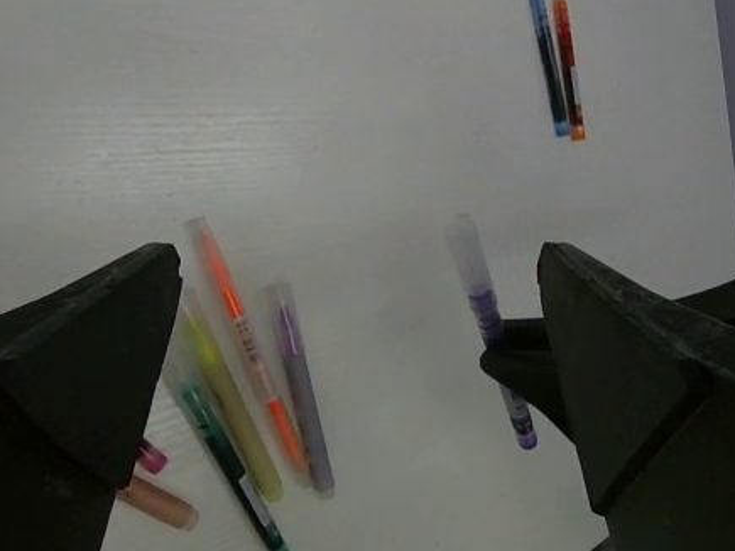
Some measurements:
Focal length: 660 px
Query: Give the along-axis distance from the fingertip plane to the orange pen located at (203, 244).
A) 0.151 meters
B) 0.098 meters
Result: B) 0.098 meters
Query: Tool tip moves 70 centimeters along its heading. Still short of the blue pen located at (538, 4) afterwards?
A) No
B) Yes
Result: A) No
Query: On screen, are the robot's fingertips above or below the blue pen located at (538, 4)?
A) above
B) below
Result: B) below
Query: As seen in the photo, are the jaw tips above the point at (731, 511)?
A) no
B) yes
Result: B) yes
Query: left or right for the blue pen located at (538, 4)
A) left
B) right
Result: B) right
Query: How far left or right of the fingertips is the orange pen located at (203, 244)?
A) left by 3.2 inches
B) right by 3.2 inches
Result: A) left by 3.2 inches
